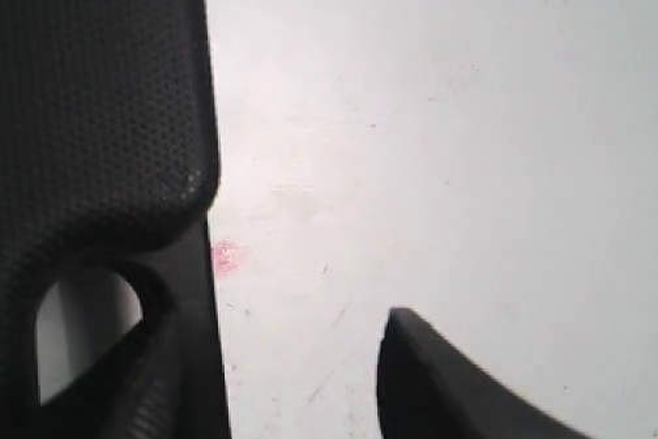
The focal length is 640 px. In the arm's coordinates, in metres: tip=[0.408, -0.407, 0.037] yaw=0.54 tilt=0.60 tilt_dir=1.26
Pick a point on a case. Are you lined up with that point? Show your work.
Case: pixel (21, 94)
Going straight down, the gripper lands at: (233, 355)
Error right in the picture ≈ -0.046 m
Error up in the picture ≈ 0.052 m
Picture right, in the arm's axes = (cos(yaw), sin(yaw)) = (cos(0.54), sin(0.54)) = (0.858, 0.514)
Picture up, in the arm's axes = (-sin(yaw), cos(yaw)) = (-0.514, 0.858)
Move = error right × picture right + error up × picture up = -0.046 × (0.858, 0.514) + 0.052 × (-0.514, 0.858) = (-0.066, 0.021) m
Target = tip + move = (0.408, -0.407) + (-0.066, 0.021) = (0.342, -0.386) m
Length of the move = √((-0.066)² + 0.021²) = 0.069 m
Lined up (within 0.02 m)? 0.069 ≥ 0.02, so no
